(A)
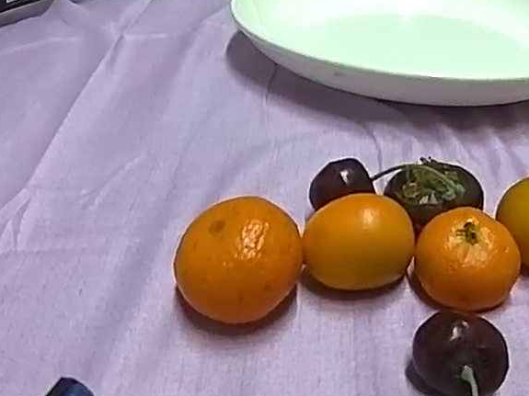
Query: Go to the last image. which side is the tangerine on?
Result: right
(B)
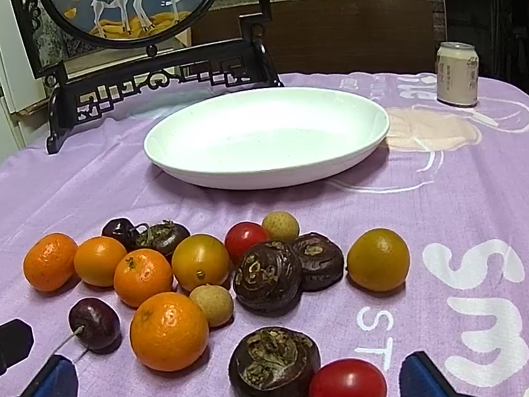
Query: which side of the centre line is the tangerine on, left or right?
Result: left
